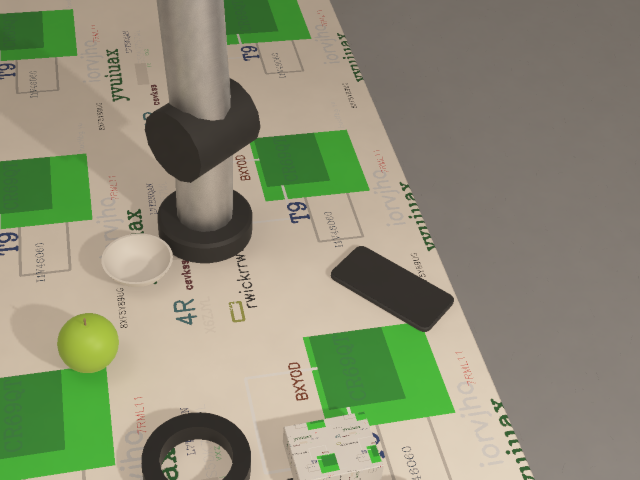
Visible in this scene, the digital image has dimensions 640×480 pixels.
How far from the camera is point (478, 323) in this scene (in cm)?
211.6

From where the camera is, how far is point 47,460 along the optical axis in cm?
104.0

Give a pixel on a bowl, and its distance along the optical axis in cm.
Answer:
[137, 259], 124.9 cm

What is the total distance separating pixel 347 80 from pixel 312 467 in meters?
0.727

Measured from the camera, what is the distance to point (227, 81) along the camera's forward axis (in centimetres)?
112.2

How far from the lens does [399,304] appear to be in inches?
47.94

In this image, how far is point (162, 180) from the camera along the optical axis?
4.475 ft

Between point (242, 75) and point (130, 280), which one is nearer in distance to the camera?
point (130, 280)

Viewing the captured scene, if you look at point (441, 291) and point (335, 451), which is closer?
point (335, 451)

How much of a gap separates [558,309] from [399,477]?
119.4 centimetres

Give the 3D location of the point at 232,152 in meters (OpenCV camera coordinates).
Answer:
(-0.104, -0.104, 1.172)

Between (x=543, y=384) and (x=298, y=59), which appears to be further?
(x=543, y=384)

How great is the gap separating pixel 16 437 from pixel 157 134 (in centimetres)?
37.3

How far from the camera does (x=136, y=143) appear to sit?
1.416 metres

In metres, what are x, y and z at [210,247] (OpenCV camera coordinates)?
(-0.137, 0.009, 1.234)

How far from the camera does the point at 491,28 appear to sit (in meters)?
2.950

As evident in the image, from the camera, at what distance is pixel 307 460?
1027mm

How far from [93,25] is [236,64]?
25.6 cm
